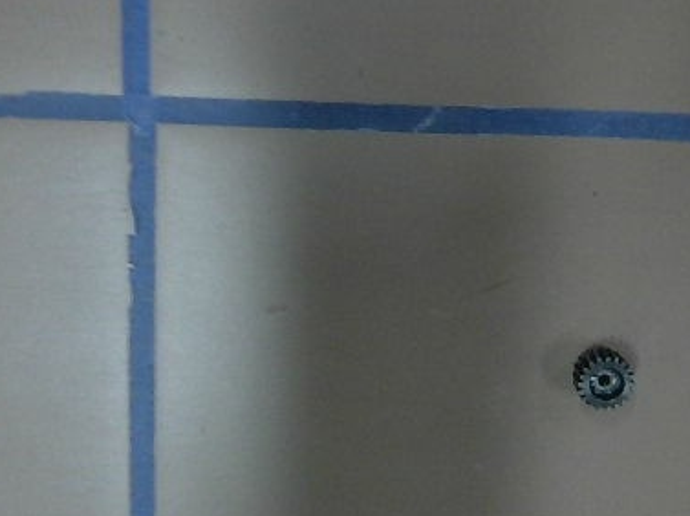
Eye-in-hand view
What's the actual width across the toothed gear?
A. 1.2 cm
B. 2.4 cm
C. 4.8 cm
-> B
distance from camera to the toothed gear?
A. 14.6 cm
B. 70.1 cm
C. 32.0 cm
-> C
